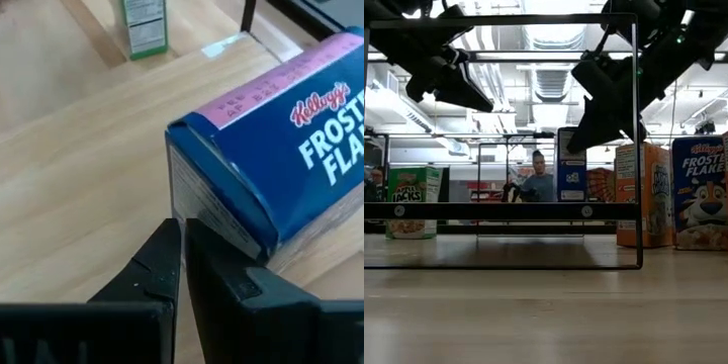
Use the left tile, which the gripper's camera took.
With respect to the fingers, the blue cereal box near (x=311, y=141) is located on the right.
